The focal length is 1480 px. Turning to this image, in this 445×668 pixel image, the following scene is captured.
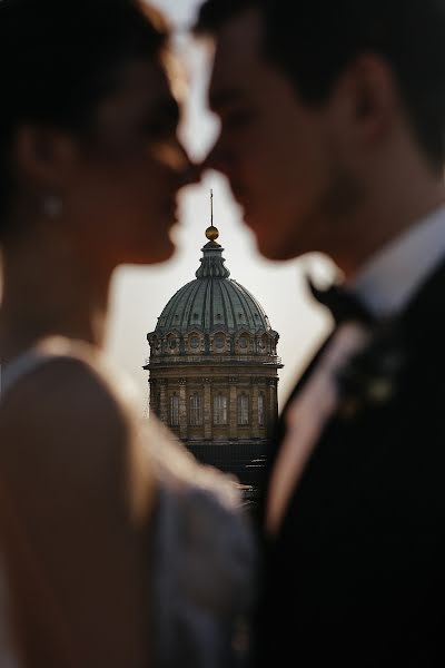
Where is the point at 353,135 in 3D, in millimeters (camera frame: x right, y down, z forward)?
(205, -312, 2324)

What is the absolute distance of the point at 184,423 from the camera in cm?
6819

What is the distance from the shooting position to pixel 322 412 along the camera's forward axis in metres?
2.27

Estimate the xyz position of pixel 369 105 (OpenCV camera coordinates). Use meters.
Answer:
(0.23, -0.35, 2.29)

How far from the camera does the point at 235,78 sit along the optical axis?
242 centimetres

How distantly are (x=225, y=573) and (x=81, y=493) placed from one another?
11.6 inches

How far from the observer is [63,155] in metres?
2.43

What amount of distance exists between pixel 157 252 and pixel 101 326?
162 millimetres

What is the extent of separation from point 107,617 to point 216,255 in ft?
234

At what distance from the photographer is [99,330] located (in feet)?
8.27

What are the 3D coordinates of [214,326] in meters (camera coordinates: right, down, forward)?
(-0.40, -0.35, 70.62)

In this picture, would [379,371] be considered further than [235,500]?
No

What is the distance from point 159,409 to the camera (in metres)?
68.8

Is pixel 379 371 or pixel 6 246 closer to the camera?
pixel 379 371

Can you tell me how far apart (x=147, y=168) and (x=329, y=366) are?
454 mm

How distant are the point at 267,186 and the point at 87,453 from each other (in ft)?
1.93

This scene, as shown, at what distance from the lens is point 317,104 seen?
7.66 feet

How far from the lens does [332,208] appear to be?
2.40 metres

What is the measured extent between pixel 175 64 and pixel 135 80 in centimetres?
9

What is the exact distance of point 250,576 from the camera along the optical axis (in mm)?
2326
